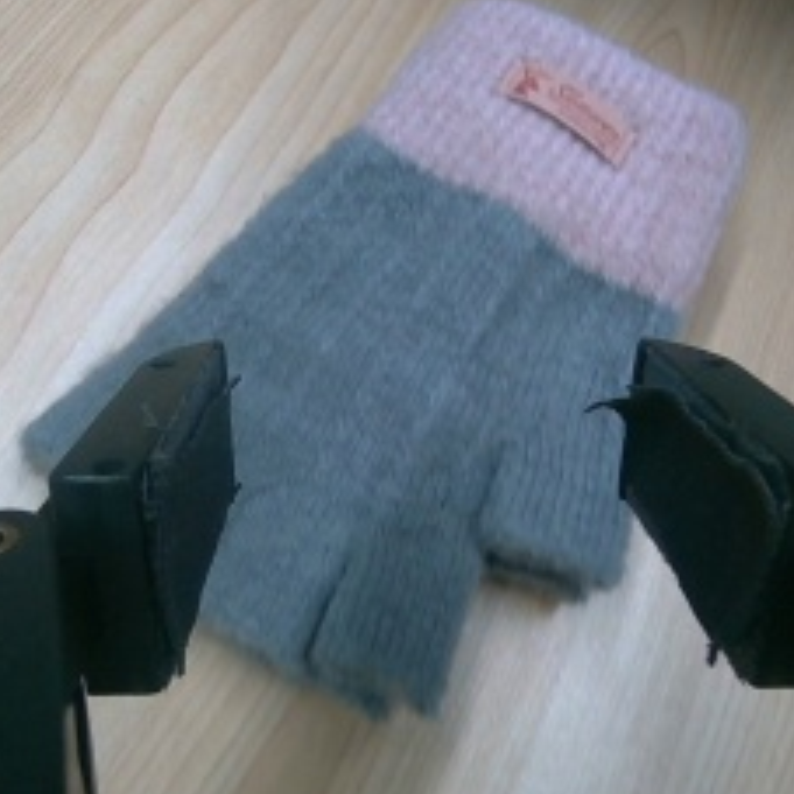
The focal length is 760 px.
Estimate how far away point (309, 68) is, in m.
0.216
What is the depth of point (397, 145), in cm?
16.8
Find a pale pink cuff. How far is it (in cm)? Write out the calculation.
Position in the image: (631, 215)
Edge pixels: (411, 58), (722, 218)
Apparent span = √((722 − 411)² + (218 − 58)²) = 350 px
True span ≈ 7.9 cm
Distance from the camera = focal length × true span / apparent span = 760 × 7.9 / 350 = 17.2 cm
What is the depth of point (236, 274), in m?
0.173
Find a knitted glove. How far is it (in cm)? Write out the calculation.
Position in the image: (428, 299)
Edge pixels: (203, 618), (727, 108)
Apparent span = √((727 − 203)² + (618 − 108)²) = 731 px
True span ≈ 15.9 cm
Distance from the camera = focal length × true span / apparent span = 760 × 15.9 / 731 = 16.5 cm
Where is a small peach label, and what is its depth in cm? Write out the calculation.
Position in the image: (536, 89)
Edge pixels: (513, 70), (631, 146)
Apparent span = √((631 − 513)² + (146 − 70)²) = 140 px
True span ≈ 3.1 cm
Distance from the camera = focal length × true span / apparent span = 760 × 3.1 / 140 = 16.8 cm
